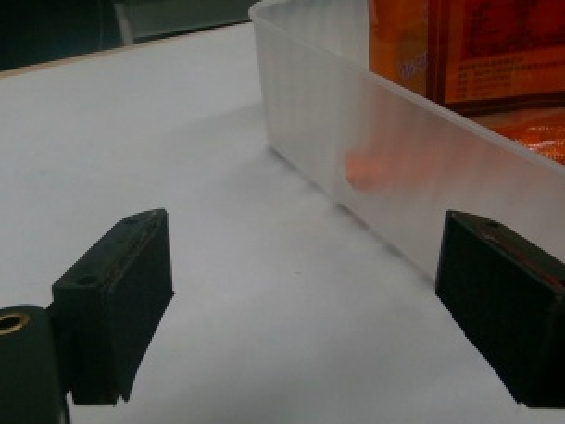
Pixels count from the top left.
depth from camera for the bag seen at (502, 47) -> 194 mm
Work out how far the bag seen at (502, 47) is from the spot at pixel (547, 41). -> 19 mm
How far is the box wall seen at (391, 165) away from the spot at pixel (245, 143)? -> 136 mm
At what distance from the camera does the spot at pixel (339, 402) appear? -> 164 mm
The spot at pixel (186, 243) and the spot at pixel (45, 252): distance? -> 79 mm
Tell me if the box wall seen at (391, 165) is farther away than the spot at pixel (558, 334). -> yes
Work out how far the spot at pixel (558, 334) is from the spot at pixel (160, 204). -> 220 mm
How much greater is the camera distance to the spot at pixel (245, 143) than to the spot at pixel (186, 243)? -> 73 mm
